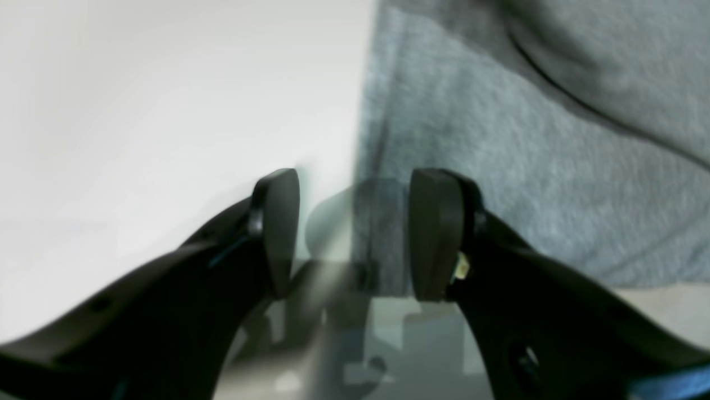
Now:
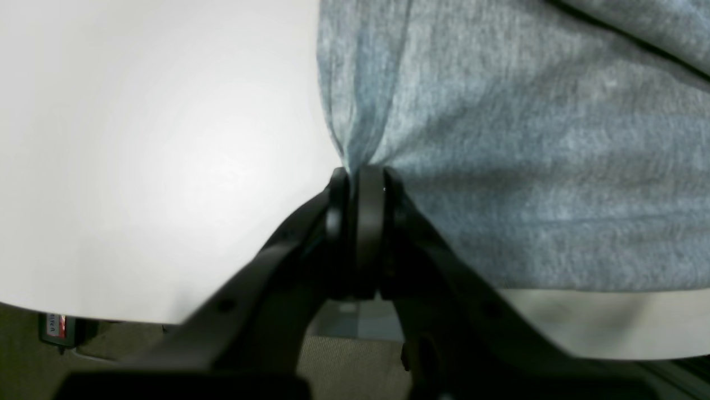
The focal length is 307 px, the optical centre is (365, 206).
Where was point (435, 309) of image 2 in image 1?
on the gripper
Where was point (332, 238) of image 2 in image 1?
on the gripper
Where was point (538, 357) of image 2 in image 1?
on the gripper
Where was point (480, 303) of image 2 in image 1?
on the gripper
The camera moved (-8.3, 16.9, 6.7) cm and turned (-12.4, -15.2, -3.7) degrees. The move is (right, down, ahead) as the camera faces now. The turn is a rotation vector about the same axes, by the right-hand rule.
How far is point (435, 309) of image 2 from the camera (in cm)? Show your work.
In image 1: it moves with the camera, so can't triangulate
Estimated depth ≈ 7.3 cm
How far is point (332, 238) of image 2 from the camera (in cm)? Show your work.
In image 1: it moves with the camera, so can't triangulate
Estimated depth ≈ 9.2 cm
